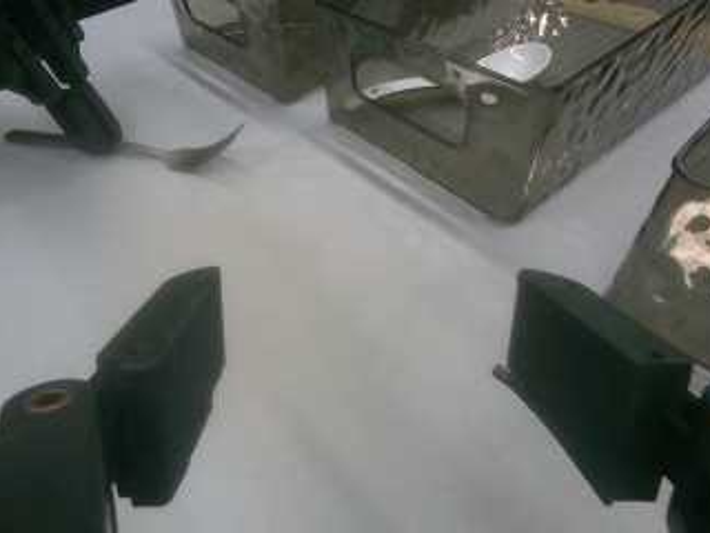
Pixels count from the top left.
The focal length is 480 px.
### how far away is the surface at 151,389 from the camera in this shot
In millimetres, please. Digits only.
65

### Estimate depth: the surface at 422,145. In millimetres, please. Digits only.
267

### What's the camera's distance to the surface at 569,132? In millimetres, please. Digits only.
233

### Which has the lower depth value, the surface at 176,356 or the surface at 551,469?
surface at 176,356

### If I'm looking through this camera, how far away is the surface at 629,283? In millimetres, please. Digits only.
202

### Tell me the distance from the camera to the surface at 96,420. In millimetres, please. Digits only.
59

